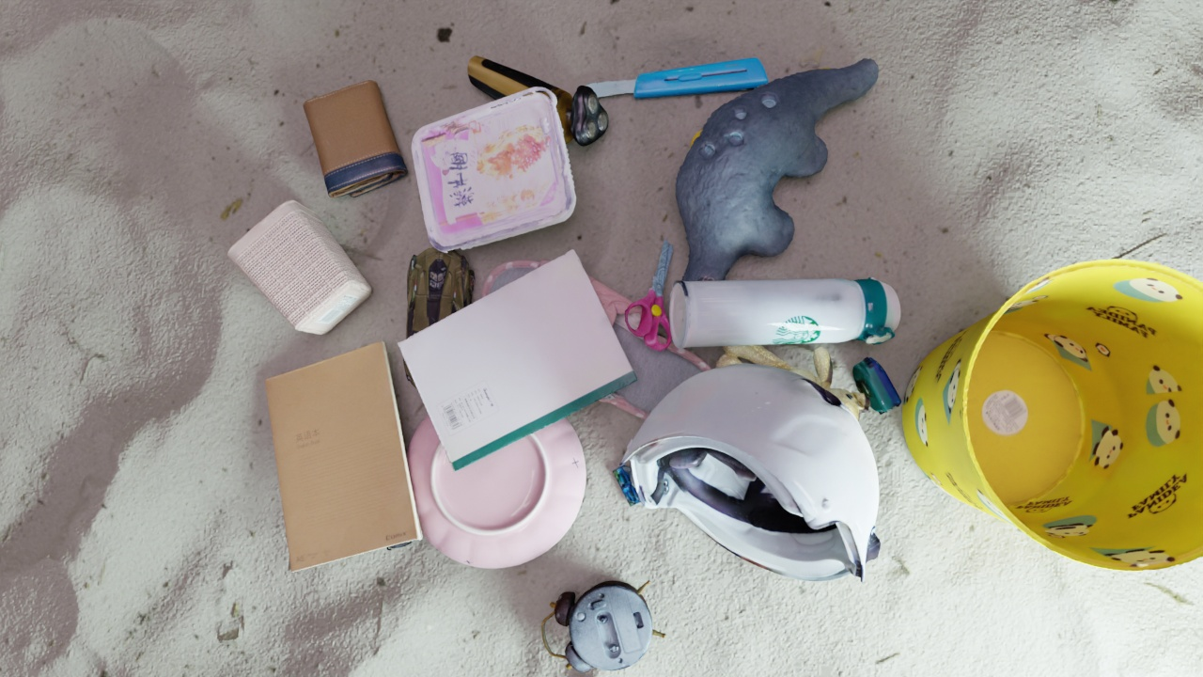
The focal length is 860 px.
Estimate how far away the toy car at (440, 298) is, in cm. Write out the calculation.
Opposite edges: (427, 248), (427, 327)
Real size across the view ≈ 8.4 cm
Apparent size = 327 − 248 = 79 px
Depth = focal length × real size / apparent size = 860 × 8.4 / 79 = 91.4 cm
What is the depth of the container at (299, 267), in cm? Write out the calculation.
Opposite edges: (258, 222), (346, 317)
Real size across the view ≈ 13.7 cm
Apparent size = √((346 − 258)² + (317 − 222)²) = 129 px
Depth = focal length × real size / apparent size = 860 × 13.7 / 129 = 91.3 cm
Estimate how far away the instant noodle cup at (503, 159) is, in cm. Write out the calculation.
Opposite edges: (417, 188), (567, 151)
Real size across the view ≈ 16.1 cm
Apparent size = √((567 − 417)² + (188 − 151)²) = 154 px
Depth = focal length × real size / apparent size = 860 × 16.1 / 154 = 89.9 cm
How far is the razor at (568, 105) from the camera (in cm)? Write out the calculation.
Opposite edges: (469, 80), (608, 123)
Real size across the view ≈ 15.7 cm
Apparent size = √((608 − 469)² + (123 − 80)²) = 145 px
Depth = focal length × real size / apparent size = 860 × 15.7 / 145 = 93.1 cm
